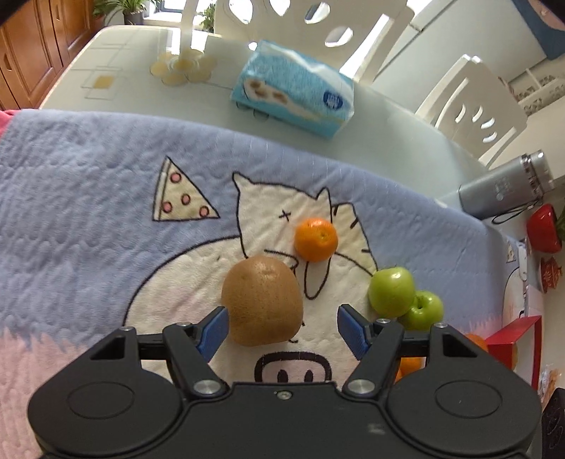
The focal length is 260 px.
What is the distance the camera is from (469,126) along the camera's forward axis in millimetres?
498

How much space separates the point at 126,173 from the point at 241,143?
0.104 m

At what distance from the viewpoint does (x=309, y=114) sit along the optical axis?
26.8 cm

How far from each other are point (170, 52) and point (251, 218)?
10.66 inches

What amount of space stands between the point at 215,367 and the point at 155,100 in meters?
0.276

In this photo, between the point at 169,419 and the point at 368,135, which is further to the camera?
the point at 368,135

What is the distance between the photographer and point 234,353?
18.9 centimetres

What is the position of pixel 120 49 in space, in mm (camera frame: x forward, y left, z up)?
(230, 223, 270)

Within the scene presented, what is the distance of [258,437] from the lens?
0.147 ft

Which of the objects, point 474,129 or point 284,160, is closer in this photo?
point 284,160

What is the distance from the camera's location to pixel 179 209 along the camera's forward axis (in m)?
0.196

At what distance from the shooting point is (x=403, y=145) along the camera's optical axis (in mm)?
366

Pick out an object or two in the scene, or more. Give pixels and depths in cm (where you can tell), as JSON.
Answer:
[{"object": "cartoon-pig blanket", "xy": [88, 176], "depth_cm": 16.8}, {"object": "grey flask", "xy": [505, 187], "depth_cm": 30.8}, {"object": "brown kiwi", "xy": [263, 299], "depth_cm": 16.7}, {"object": "blue tissue pack", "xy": [293, 88], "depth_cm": 24.5}, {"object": "red box", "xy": [512, 338]}]

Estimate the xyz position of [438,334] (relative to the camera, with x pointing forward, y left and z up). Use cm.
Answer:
(8.1, -5.7, -3.2)

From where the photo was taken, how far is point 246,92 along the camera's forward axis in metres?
0.252

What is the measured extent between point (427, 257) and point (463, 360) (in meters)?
0.259

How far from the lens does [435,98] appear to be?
1.419 ft

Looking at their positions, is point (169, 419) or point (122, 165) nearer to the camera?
point (169, 419)
